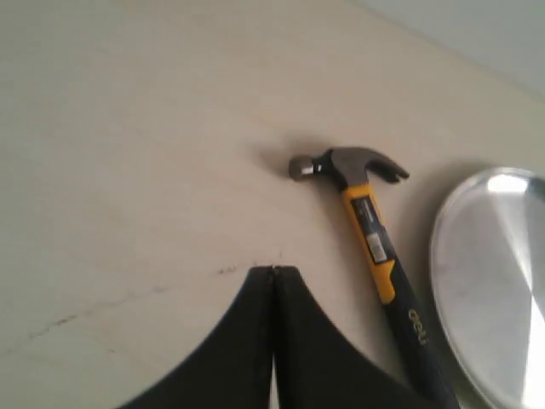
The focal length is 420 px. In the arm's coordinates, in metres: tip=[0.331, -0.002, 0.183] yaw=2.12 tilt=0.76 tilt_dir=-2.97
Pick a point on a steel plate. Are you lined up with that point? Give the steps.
Steel plate: at (487, 253)
Going straight down, the gripper lands at: (179, 318)
Gap right in the picture: about 0.293 m
Gap up in the picture: about 0.063 m
Picture right, in the arm's axes = (cos(yaw), sin(yaw)) = (cos(2.12), sin(2.12)) = (-0.522, 0.853)
Picture up, in the arm's axes = (-sin(yaw), cos(yaw)) = (-0.853, -0.522)
Move = gap right * picture right + gap up * picture up = 0.293 * (-0.522, 0.853) + 0.063 * (-0.853, -0.522) = (-0.207, 0.217) m
Goal = tip + move = (0.331, -0.002) + (-0.207, 0.217) = (0.124, 0.215) m
Length of the move = sqrt((-0.207)^2 + 0.217^2) = 0.300 m
Lined up (within 0.02 m)? 0.300 >= 0.02, so no
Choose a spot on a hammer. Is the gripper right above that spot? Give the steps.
Hammer: at (347, 165)
Going straight down, the gripper lands at: (179, 318)
Gap right in the picture: about 0.134 m
Gap up in the picture: about 0.128 m
Picture right, in the arm's axes = (cos(yaw), sin(yaw)) = (cos(2.12), sin(2.12)) = (-0.522, 0.853)
Picture up, in the arm's axes = (-sin(yaw), cos(yaw)) = (-0.853, -0.522)
Move = gap right * picture right + gap up * picture up = 0.134 * (-0.522, 0.853) + 0.128 * (-0.853, -0.522) = (-0.179, 0.047) m
Goal = tip + move = (0.331, -0.002) + (-0.179, 0.047) = (0.152, 0.045) m
Length of the move = sqrt((-0.179)^2 + 0.047^2) = 0.185 m
Lined up (within 0.02 m)? 0.185 >= 0.02, so no
